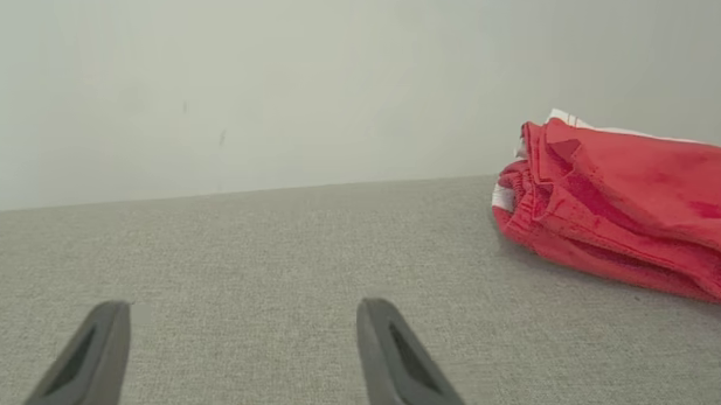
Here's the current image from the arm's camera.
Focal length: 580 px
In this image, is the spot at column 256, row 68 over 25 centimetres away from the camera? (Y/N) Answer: Y.
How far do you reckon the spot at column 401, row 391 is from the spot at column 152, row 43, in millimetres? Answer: Close to 532 millimetres.
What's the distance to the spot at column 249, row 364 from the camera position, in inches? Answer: Looks like 9.8 inches.
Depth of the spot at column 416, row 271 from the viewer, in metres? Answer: The spot at column 416, row 271 sits about 0.320 metres away.
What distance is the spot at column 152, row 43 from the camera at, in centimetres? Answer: The camera is 54.2 centimetres from the spot at column 152, row 43.
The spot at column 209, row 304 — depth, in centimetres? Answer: 28.7 centimetres, roughly.
